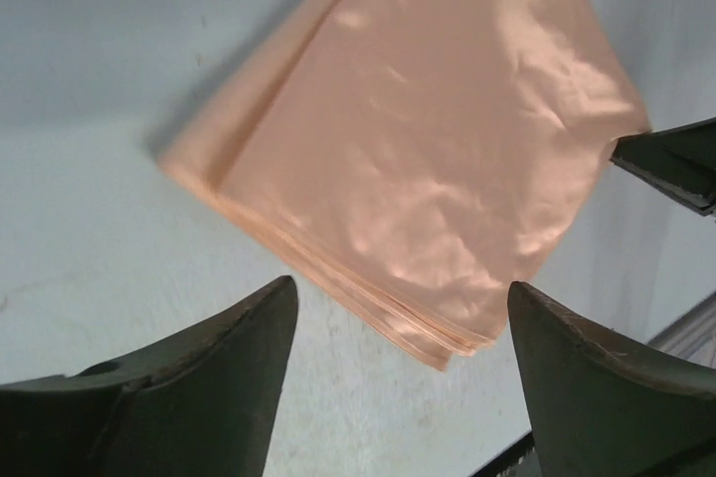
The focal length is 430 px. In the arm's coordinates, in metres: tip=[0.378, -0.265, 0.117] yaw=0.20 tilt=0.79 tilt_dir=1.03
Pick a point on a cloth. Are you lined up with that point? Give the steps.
Cloth: at (399, 146)
Going straight down, the gripper lands at: (294, 221)
Offset right in the picture ≈ 0.068 m
Offset up in the picture ≈ 0.036 m
Picture right, in the arm's axes = (cos(yaw), sin(yaw)) = (cos(0.20), sin(0.20)) = (0.980, 0.199)
Picture up, in the arm's axes = (-sin(yaw), cos(yaw)) = (-0.199, 0.980)
Move = offset right × picture right + offset up × picture up = 0.068 × (0.980, 0.199) + 0.036 × (-0.199, 0.980) = (0.059, 0.049) m
Goal = tip + move = (0.378, -0.265) + (0.059, 0.049) = (0.437, -0.216) m
Length of the move = √(0.059² + 0.049²) = 0.077 m
Lined up (within 0.02 m)? 0.077 ≥ 0.02, so no
